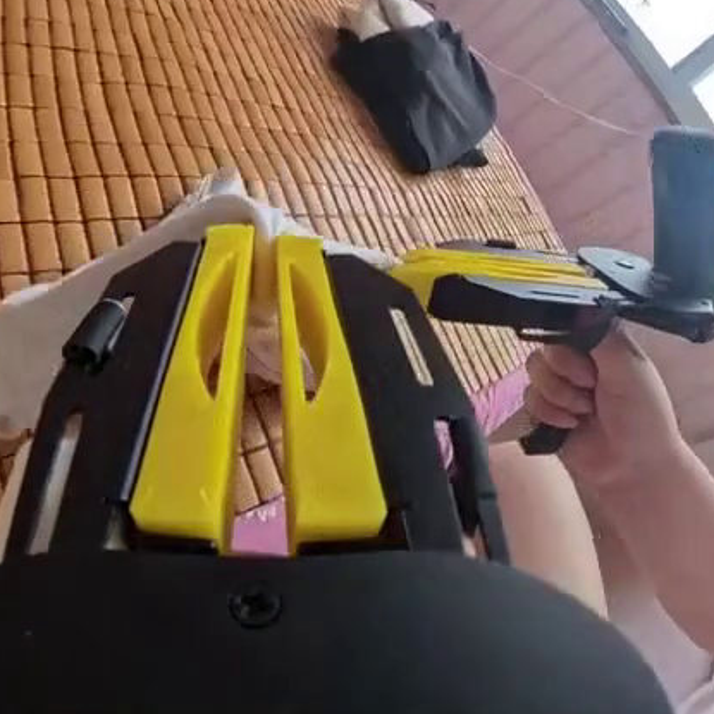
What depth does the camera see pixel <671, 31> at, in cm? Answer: about 125.7 cm
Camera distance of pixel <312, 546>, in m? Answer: about 0.070 m
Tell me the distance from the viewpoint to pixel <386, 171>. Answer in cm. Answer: about 64.3 cm
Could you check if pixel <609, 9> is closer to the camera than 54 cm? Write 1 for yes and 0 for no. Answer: 0
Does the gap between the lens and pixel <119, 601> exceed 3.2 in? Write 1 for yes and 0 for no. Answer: 0
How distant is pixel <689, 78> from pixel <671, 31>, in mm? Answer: about 184 mm
